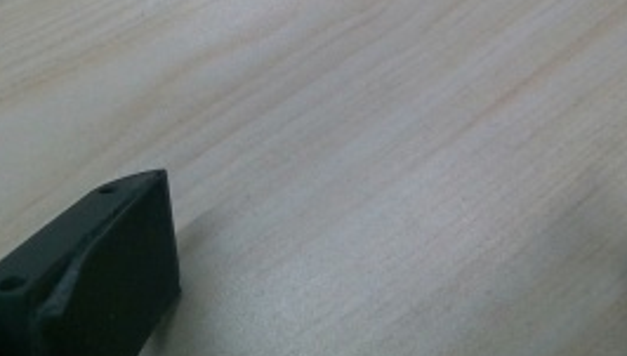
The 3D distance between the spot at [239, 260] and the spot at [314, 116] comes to 3.6 cm.
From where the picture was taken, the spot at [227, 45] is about 12.5 cm away.
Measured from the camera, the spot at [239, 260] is 10.1 cm away.
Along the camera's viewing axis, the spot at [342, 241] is 10.1 cm out.
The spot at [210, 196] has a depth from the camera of 10.8 cm.
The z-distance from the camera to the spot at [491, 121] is 11.1 cm.
